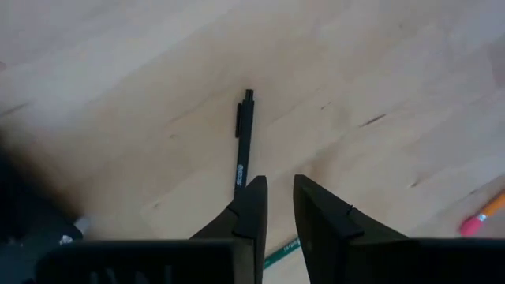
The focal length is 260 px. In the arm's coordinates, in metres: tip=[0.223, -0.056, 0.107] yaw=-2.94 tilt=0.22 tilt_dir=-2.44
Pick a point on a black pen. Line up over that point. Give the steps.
Black pen: pixel (242, 142)
Going straight down, the gripper lands at: (241, 135)
Gap right in the picture ≈ 0.001 m
Gap up in the picture ≈ -0.005 m
Picture right, in the arm's axes = (cos(yaw), sin(yaw)) = (cos(-2.94), sin(-2.94)) = (-0.980, -0.200)
Picture up, in the arm's axes = (-sin(yaw), cos(yaw)) = (0.200, -0.980)
Move = gap right · picture right + gap up · picture up = 0.001 · (-0.980, -0.200) + (-0.005) · (0.200, -0.980) = (-0.002, 0.005) m
Goal = tip + move = (0.223, -0.056) + (-0.002, 0.005) = (0.221, -0.051) m
Distance to move = √((-0.002)² + 0.005²) = 0.005 m
Lined up before the move (within 0.02 m)? 0.005 < 0.02, so yes
